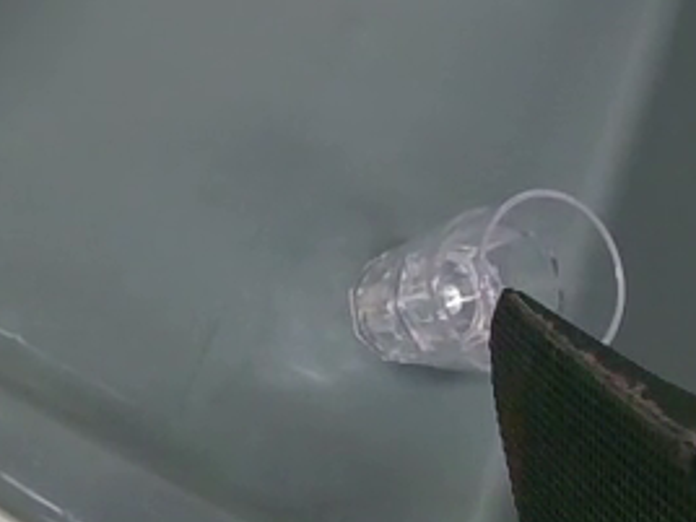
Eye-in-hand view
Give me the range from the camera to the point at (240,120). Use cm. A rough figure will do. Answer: Roughly 43 cm
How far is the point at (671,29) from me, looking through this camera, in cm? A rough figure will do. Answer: Roughly 57 cm
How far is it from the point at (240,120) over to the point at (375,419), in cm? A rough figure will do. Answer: Roughly 14 cm
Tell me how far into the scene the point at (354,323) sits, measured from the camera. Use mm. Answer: Roughly 448 mm
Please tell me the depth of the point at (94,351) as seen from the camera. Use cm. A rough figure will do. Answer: Roughly 39 cm
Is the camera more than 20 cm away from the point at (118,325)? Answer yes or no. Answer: Yes
